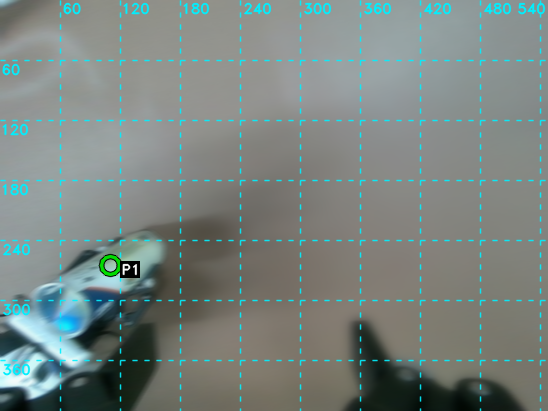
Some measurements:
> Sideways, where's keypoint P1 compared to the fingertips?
Approximately 21 cm to the left.
